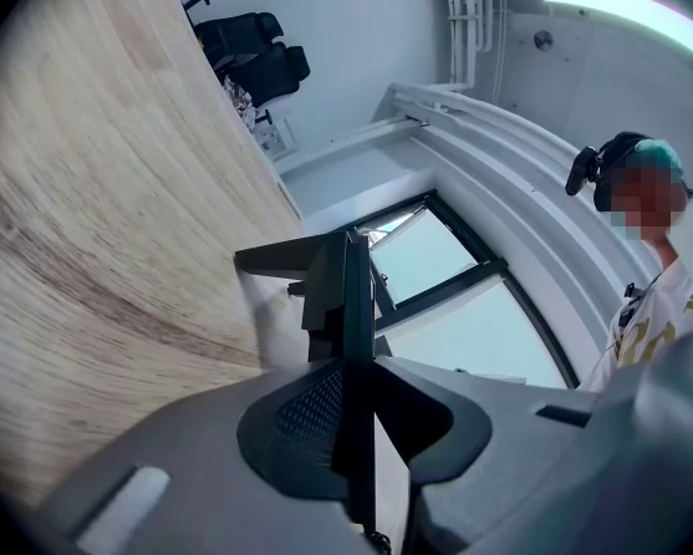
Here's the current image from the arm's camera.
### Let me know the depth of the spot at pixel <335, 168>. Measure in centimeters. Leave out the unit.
178.4

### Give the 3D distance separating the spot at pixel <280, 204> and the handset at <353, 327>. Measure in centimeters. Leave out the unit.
34.3

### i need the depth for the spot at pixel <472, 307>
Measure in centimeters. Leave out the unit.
111.1

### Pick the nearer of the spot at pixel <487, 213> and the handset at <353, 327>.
handset at <353, 327>

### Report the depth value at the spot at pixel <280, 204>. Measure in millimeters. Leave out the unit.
360

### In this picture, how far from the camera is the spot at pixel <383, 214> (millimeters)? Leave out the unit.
1622

